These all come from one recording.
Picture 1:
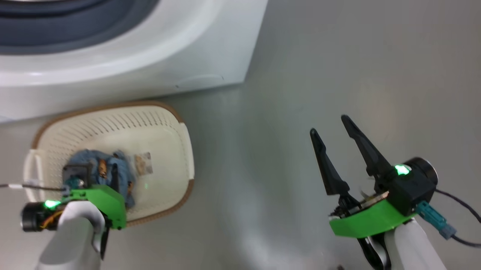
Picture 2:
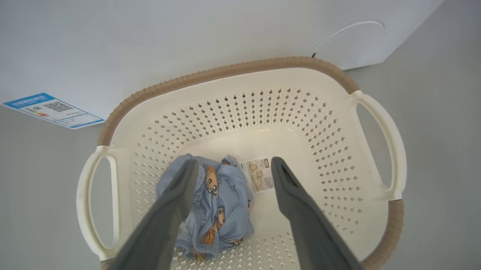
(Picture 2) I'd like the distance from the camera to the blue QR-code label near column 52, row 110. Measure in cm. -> 24.4cm
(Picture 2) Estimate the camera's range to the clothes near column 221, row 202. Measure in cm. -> 23.9cm
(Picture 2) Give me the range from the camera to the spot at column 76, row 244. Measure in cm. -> 27.9cm
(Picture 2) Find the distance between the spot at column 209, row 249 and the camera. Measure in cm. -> 21.6cm
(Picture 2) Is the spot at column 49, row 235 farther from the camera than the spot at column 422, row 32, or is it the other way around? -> The spot at column 422, row 32
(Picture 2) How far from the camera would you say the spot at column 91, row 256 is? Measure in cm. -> 27.3cm
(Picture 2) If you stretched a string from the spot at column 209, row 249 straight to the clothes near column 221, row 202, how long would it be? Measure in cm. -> 5.5cm
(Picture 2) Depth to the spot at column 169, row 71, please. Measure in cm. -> 22.3cm
